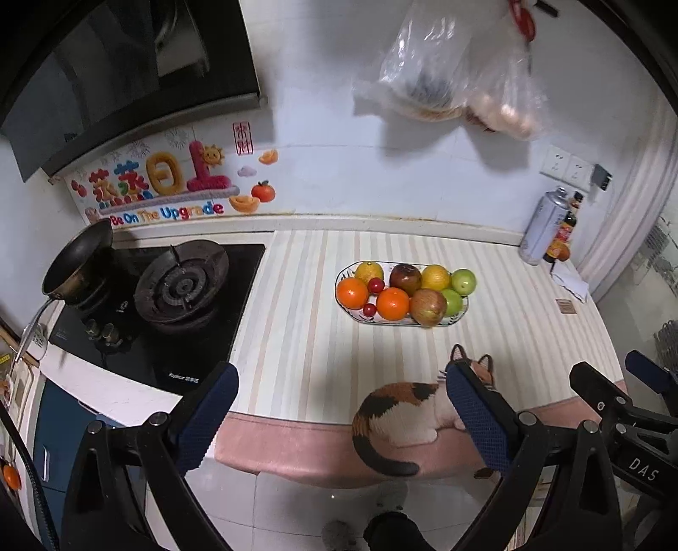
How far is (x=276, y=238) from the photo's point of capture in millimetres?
653

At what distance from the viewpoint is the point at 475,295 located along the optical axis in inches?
21.20

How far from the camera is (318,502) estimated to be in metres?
0.284

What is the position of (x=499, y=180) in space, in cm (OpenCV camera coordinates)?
(39.9, -27.0, 52.3)

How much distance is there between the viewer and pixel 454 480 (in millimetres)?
299

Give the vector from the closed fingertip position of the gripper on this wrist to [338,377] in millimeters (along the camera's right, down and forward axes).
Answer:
(-4, 117, 291)

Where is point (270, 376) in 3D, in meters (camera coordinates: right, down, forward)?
(-0.121, 0.152, 0.419)

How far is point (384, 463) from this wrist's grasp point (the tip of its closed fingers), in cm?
30.9

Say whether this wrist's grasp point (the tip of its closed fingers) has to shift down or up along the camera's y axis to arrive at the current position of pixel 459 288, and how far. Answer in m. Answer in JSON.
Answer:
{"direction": "up", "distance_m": 0.033}

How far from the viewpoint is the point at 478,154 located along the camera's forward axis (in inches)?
18.95

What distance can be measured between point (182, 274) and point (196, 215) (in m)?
0.207

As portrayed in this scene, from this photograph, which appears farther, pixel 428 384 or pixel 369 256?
pixel 369 256

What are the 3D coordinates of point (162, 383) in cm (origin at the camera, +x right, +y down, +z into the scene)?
(-33.7, 18.2, 38.4)

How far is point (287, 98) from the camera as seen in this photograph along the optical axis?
16.29 inches

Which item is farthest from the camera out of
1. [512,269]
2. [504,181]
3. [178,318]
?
[512,269]

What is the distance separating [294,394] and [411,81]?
529mm

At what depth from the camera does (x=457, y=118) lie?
42.3 centimetres

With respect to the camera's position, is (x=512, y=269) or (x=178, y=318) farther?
(x=512, y=269)

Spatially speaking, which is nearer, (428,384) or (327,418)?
(327,418)

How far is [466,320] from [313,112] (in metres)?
0.535

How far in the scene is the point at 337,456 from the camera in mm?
335

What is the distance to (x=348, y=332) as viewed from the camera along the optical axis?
0.479 m

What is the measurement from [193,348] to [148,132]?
0.467 meters

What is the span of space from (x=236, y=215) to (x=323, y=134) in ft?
1.069

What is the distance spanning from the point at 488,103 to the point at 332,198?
1.394 ft

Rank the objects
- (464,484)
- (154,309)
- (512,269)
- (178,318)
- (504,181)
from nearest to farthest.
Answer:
(464,484) → (178,318) → (154,309) → (504,181) → (512,269)

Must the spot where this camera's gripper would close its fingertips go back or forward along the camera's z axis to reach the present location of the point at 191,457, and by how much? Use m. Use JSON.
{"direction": "back", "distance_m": 0.067}
